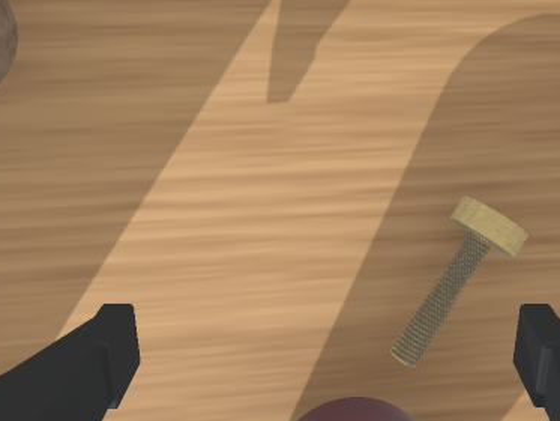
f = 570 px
1. Checking: how far is the bolt seen at x=476, y=244 from my camera right now (cm)? Tell me briefly.
About 17.8 cm from the camera.
2. Looking at this photo, what's the depth of the surface at x=147, y=375 (cm)? Tell me briefly.
19.8 cm from the camera.
3. Estimate the camera's range to the surface at x=509, y=311. [cm] Tell me briefly.
Close to 19.7 cm.
4. How far away from the viewer does the surface at x=373, y=191 sit (cm)? Tell me briefly.
Somewhere near 19.2 cm.
5. Check: the surface at x=331, y=75 nearer than 36 cm to camera?
Yes.
6. Estimate the distance from the camera to the surface at x=17, y=35. [cm] Tell me briefly.
It's about 18.7 cm away.
